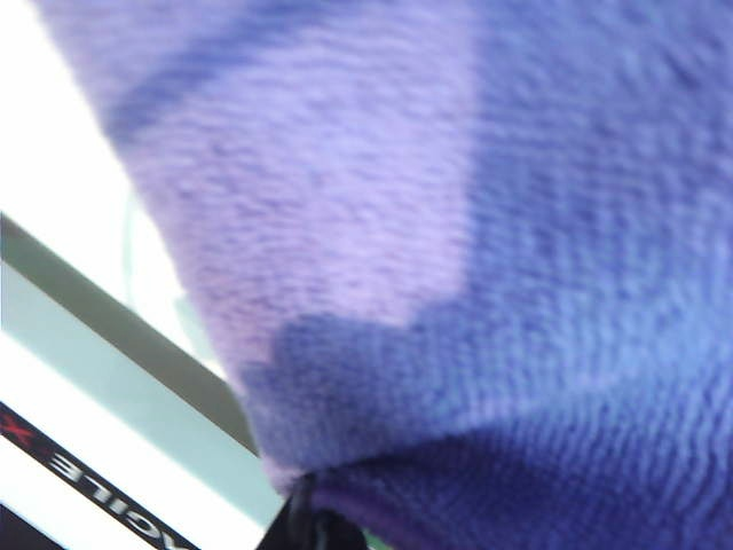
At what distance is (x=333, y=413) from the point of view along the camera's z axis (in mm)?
106

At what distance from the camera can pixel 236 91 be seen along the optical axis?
0.271 ft

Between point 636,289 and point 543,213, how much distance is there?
0.017m

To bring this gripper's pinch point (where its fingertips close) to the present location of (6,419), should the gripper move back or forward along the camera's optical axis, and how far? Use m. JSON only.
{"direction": "forward", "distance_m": 0.086}

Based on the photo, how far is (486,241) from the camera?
8.0 centimetres

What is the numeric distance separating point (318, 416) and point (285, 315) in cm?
2.4

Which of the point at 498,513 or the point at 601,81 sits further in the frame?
the point at 498,513

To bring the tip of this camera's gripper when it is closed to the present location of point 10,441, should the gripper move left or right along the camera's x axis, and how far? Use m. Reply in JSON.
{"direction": "left", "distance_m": 0.122}

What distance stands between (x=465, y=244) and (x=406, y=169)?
0.59 inches

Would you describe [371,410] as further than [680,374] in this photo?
Yes

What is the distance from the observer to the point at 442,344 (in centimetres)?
9.1

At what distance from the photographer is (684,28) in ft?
0.189

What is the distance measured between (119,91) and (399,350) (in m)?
0.066

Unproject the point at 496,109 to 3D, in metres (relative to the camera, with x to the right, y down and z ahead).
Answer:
(0.017, -0.023, 0.072)

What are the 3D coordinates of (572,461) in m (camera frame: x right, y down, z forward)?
(0.035, 0.033, 0.092)

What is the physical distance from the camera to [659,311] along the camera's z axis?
0.076m

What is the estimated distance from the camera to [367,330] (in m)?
0.094

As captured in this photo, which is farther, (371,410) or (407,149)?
(371,410)

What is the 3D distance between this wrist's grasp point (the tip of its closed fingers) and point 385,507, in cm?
1.3

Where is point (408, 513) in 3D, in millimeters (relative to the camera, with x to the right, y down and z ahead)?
(7, 45, 97)

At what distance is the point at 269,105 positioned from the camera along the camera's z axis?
0.082 meters

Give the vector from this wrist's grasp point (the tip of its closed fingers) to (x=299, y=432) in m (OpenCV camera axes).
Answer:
(-0.007, -0.004, 0.015)

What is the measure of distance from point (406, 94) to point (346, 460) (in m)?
0.074

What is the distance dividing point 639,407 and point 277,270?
0.065m

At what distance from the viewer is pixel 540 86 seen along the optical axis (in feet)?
0.225
